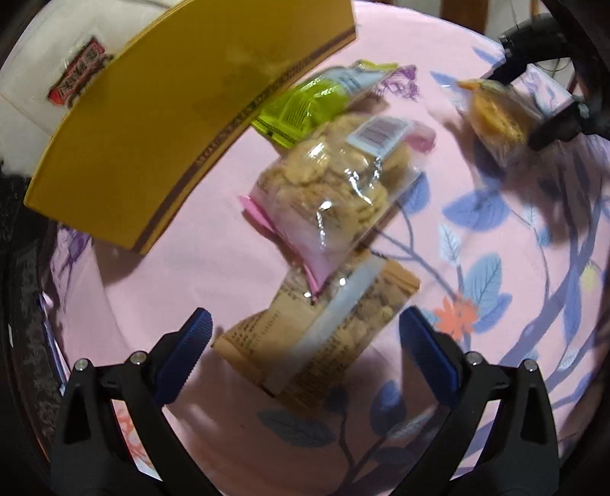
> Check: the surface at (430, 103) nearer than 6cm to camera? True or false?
false
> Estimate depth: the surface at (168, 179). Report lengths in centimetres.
approx. 14.8cm
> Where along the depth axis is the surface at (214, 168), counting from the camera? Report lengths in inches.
approx. 6.9in
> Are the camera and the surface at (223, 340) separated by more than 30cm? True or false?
false
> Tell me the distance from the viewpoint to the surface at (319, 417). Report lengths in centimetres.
approx. 10.6cm
